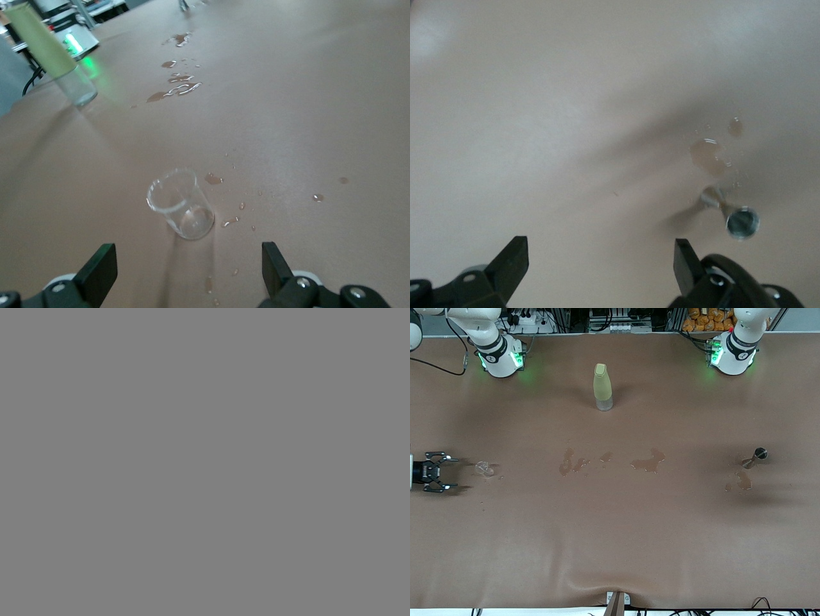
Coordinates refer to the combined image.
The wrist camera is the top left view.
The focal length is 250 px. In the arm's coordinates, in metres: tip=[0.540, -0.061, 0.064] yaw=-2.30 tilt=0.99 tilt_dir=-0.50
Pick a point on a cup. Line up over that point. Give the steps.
Cup: at (180, 204)
Going straight down, the gripper lands at: (223, 287)
Gap right in the picture ≈ -0.035 m
Gap up in the picture ≈ 0.079 m
Picture right, in the arm's axes = (cos(yaw), sin(yaw)) = (cos(-2.30), sin(-2.30)) = (-0.666, -0.746)
Picture up, in the arm's axes = (-sin(yaw), cos(yaw)) = (0.746, -0.666)
Move = gap right · picture right + gap up · picture up = -0.035 · (-0.666, -0.746) + 0.079 · (0.746, -0.666) = (0.082, -0.027) m
Goal = tip + move = (0.540, -0.061) + (0.082, -0.027) = (0.622, -0.088) m
Length of the move = √(0.082² + (-0.027)²) = 0.086 m
Lined up already (within 0.02 m)? 0.086 ≥ 0.02, so no
